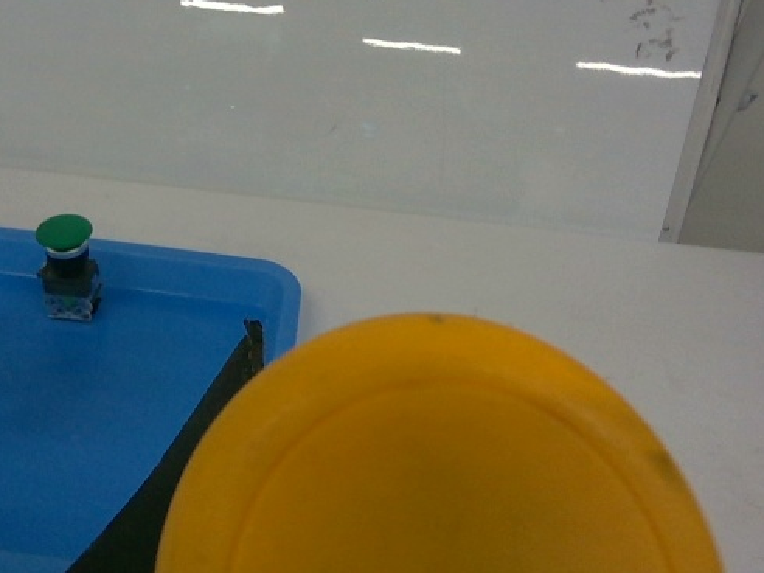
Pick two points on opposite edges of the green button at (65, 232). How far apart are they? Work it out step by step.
Physical size ≈ 3.7 cm
Edge pixels: (36, 232), (90, 232)
Apparent size = 90 - 36 = 54 px
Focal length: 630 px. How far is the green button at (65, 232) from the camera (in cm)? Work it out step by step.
Depth = focal length · physical size / apparent size = 630 · 3.7 / 54 = 43.2 cm
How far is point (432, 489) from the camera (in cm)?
6.5
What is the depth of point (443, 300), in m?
0.526
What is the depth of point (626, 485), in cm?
6.5
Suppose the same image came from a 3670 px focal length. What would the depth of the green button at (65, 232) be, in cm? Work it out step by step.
Depth = focal length · physical size / apparent size = 3670 · 3.7 / 54 = 251.5 cm
